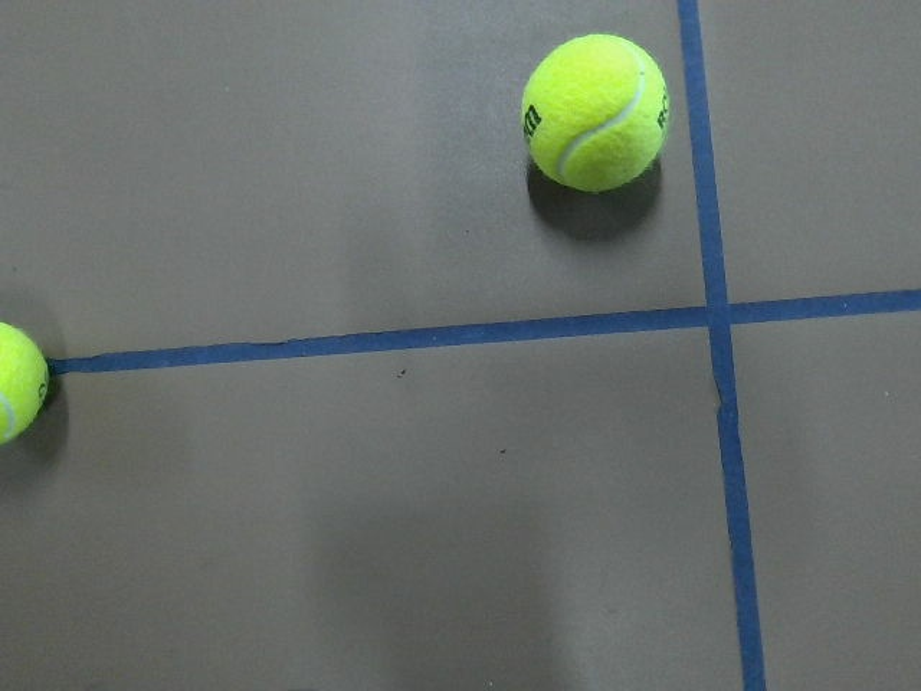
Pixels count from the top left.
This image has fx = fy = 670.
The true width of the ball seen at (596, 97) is 6.4 cm.
